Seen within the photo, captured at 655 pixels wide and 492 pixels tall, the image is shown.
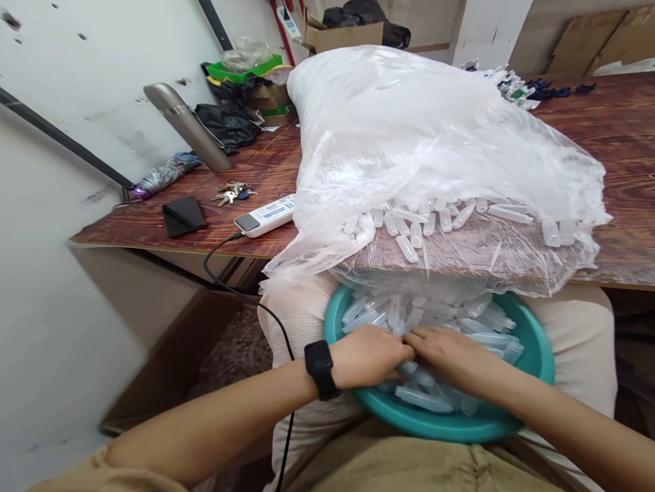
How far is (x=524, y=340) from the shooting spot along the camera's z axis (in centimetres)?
27.8

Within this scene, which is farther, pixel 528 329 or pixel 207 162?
pixel 207 162

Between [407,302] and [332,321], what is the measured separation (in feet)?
0.494

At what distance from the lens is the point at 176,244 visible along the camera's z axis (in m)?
0.461

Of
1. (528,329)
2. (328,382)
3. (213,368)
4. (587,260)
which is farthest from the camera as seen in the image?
(213,368)

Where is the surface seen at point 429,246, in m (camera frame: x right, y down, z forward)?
(0.165, 0.000, 0.330)

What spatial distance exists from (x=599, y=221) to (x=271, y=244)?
0.512 meters

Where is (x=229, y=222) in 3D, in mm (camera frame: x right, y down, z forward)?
(-203, -68, 481)

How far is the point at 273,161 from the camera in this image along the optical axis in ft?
2.192

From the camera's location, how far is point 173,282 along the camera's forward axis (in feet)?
2.714

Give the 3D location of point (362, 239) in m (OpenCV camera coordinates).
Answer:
(0.059, -0.015, 0.351)

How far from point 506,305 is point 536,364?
101 mm

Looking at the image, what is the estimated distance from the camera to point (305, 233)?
288 mm

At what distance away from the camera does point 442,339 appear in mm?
271

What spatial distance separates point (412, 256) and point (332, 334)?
0.618 feet

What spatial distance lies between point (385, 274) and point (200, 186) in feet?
1.940

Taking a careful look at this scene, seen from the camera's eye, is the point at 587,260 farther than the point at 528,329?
No

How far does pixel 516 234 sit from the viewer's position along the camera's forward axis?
0.312 metres

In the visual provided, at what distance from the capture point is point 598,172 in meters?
0.295

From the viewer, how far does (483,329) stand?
1.009 ft

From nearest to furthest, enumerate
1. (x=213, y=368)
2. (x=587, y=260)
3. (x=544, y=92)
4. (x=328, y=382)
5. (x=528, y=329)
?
(x=328, y=382), (x=587, y=260), (x=528, y=329), (x=544, y=92), (x=213, y=368)

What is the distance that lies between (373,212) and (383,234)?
0.069 m

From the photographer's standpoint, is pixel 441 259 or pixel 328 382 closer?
pixel 328 382
